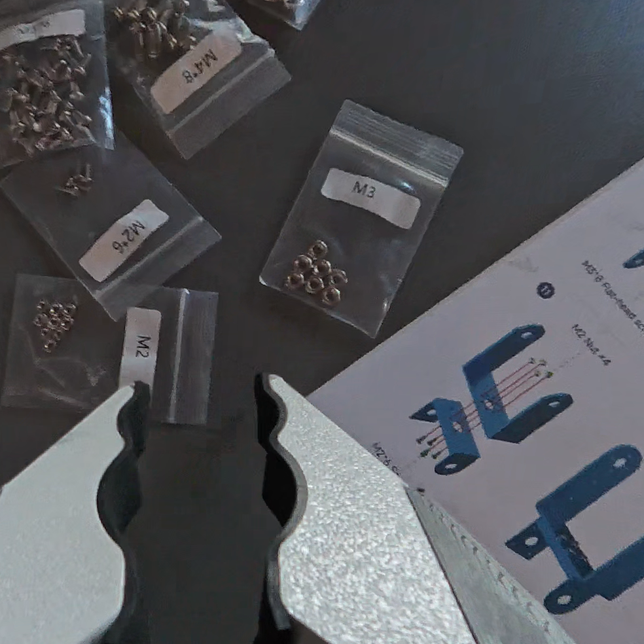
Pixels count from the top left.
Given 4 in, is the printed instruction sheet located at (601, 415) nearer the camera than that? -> No.
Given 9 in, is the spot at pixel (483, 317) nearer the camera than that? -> Yes.
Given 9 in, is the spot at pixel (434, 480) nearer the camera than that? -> Yes.
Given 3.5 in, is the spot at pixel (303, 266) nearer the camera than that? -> No.
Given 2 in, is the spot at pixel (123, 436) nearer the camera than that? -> No.
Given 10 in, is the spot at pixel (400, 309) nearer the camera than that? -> Yes.
